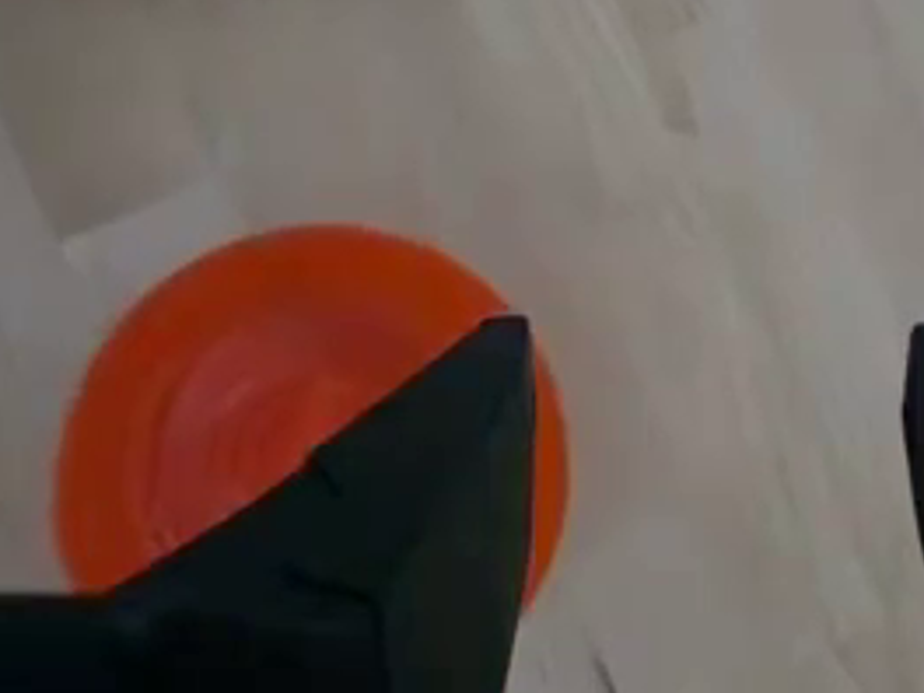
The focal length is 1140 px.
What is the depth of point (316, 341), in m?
0.30
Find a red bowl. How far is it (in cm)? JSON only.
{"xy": [250, 435], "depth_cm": 30.3}
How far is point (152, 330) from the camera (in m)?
0.28
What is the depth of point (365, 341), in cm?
30.8
